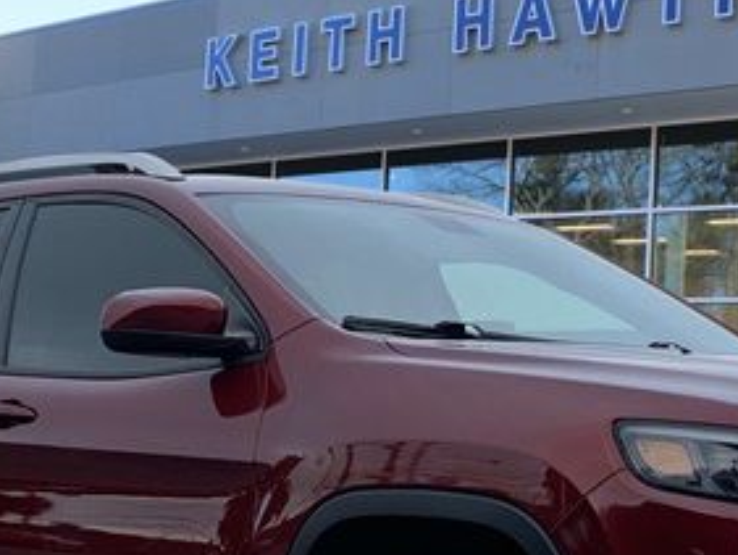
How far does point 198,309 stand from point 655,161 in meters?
19.8

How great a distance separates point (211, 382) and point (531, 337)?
787 millimetres

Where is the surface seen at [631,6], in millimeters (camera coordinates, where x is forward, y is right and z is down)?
(22313, 2995, -3080)

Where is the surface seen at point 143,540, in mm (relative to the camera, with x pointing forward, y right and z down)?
(4533, -526, 611)

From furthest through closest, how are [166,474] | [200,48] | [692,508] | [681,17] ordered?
[200,48] → [681,17] → [166,474] → [692,508]

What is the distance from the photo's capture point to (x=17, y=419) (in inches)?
194

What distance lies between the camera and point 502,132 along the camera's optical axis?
2549 centimetres

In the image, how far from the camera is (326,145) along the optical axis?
2709 cm

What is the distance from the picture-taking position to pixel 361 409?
4240 millimetres

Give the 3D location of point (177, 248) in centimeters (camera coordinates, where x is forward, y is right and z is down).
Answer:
(497, -49, -7)

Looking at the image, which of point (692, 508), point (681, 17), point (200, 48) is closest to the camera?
point (692, 508)

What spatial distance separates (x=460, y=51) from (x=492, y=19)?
0.59 meters

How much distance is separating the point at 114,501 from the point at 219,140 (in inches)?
912

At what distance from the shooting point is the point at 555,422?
3.90 metres

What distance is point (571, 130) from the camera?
2471 cm

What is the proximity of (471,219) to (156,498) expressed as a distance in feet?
4.86

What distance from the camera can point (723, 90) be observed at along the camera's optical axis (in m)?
21.5

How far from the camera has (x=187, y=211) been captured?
16.3 ft

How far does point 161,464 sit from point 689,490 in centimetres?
138

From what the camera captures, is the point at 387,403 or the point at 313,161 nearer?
the point at 387,403

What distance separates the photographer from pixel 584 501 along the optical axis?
3788 mm

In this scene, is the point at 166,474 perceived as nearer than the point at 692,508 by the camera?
No
